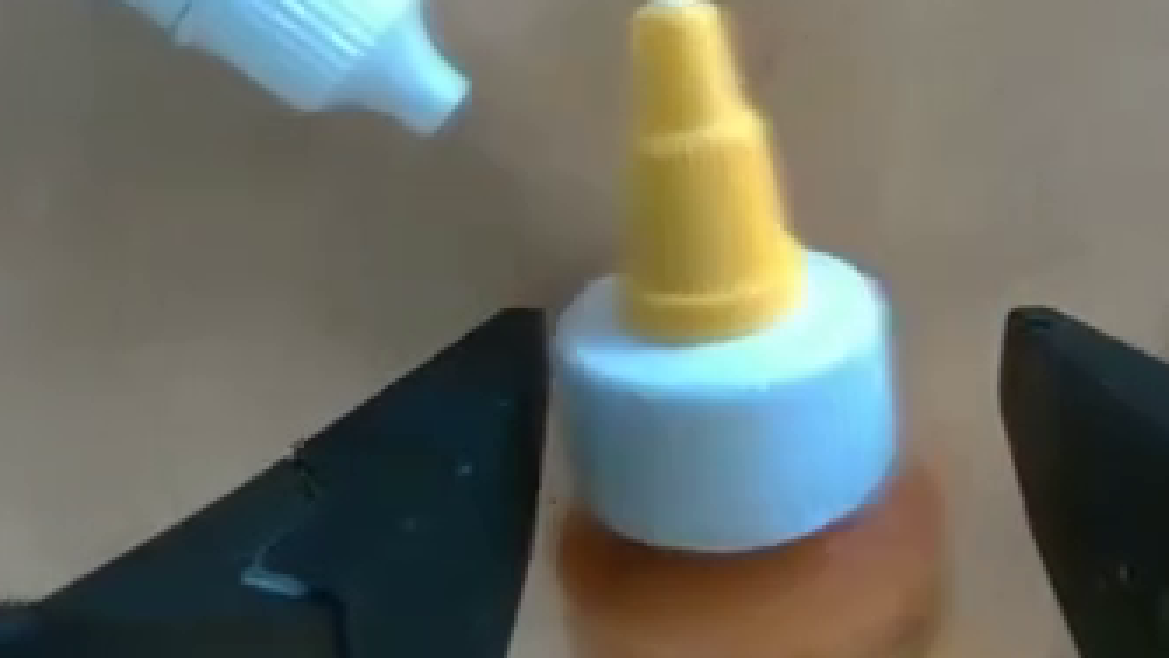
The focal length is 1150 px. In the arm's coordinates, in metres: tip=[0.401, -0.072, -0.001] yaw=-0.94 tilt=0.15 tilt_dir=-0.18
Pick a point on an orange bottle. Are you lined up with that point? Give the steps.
Orange bottle: at (754, 526)
Where the gripper would land: (800, 372)
Error right in the image ≈ -0.008 m
Error up in the image ≈ -0.003 m
Image right, in the arm's axes = (cos(yaw), sin(yaw)) = (cos(-0.94), sin(-0.94)) = (0.590, -0.808)
Image up, in the arm's axes = (-sin(yaw), cos(yaw)) = (0.808, 0.590)
Move = error right × image right + error up × image up = -0.008 × (0.590, -0.808) + (-0.003) × (0.808, 0.590) = (-0.007, 0.005) m
Target = tip + move = (0.401, -0.072) + (-0.007, 0.005) = (0.394, -0.067) m
Distance to move = √((-0.007)² + 0.005²) = 0.009 m
Lined up (within 0.02 m)? 0.009 < 0.02, so yes
